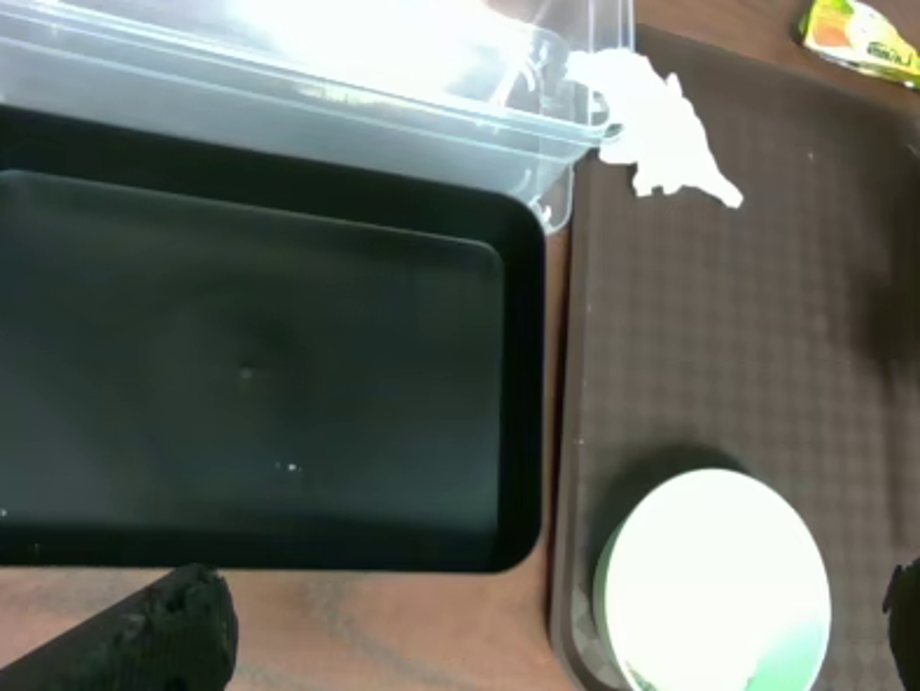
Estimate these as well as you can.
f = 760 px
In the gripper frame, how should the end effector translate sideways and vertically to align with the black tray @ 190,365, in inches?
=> 6.7 in left, then 3.7 in down
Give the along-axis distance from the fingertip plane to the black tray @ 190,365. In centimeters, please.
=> 23.5 cm
